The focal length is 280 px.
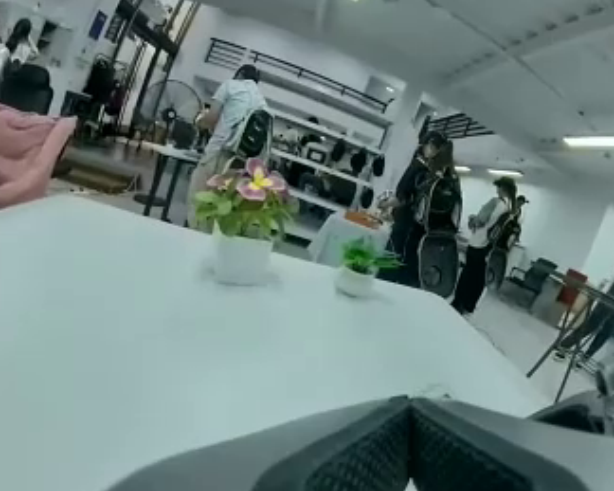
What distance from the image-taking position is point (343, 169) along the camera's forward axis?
11.853 ft

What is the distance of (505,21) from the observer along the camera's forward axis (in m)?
1.773

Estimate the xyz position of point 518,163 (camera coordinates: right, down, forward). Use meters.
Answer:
(3.732, -1.579, 4.129)

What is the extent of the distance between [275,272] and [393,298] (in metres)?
0.213

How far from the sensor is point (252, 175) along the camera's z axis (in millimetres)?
343

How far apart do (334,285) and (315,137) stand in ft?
11.339

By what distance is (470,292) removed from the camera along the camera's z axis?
272.4cm

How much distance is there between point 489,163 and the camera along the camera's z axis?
4.586 meters

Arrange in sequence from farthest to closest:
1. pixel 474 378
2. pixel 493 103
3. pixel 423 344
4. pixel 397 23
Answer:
pixel 493 103 → pixel 397 23 → pixel 423 344 → pixel 474 378

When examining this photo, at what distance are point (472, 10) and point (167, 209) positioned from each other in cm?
316.3

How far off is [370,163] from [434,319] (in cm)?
332.7

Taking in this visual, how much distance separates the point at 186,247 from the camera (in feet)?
1.545

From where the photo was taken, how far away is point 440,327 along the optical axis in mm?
428

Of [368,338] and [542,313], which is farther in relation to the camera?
[542,313]

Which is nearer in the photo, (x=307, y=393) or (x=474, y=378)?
(x=307, y=393)

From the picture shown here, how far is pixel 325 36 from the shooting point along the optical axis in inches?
139.05

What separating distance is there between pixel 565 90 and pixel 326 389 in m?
3.779

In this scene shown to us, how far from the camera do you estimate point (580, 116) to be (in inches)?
86.34

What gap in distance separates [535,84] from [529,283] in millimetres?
3205

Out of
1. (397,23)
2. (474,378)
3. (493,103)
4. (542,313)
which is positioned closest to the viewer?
(474,378)

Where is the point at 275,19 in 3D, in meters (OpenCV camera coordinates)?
(-0.620, -3.050, 3.498)

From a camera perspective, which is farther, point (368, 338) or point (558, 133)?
point (558, 133)

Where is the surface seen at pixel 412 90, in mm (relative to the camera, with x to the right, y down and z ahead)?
(1375, -2271, 3621)
